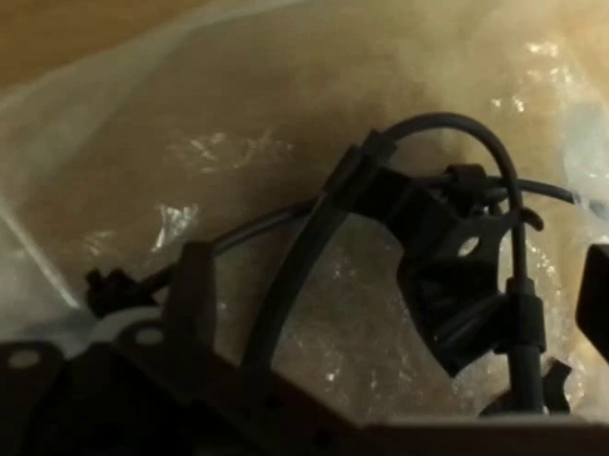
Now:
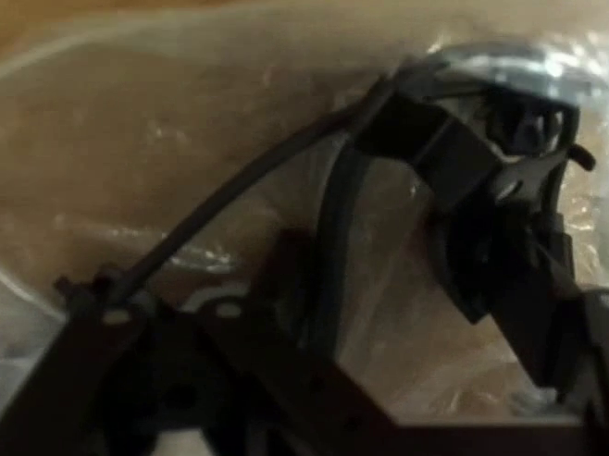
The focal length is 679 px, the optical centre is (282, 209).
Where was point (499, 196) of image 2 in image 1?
moved
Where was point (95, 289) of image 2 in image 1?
moved
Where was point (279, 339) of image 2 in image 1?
on the gripper
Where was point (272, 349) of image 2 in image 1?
on the gripper
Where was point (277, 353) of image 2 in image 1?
on the gripper
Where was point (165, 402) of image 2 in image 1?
on the gripper
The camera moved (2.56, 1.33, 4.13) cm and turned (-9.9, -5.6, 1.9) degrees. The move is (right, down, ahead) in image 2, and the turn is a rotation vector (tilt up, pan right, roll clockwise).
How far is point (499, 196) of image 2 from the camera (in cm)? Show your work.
Match in image 1: it moved, so can't triangulate
Depth ≈ 15.9 cm
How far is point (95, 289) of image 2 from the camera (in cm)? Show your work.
Match in image 1: it moved, so can't triangulate
Depth ≈ 15.6 cm
